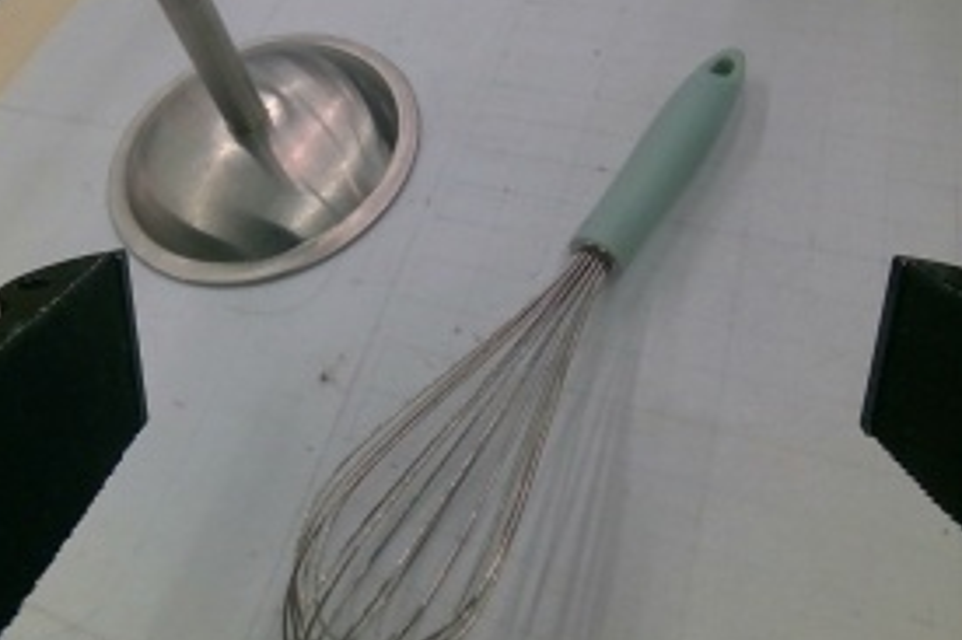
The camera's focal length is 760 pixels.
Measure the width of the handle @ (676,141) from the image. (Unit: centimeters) about 2.5 cm
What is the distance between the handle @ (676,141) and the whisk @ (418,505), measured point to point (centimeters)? about 16.5 cm
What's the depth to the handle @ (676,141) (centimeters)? about 29.2 cm
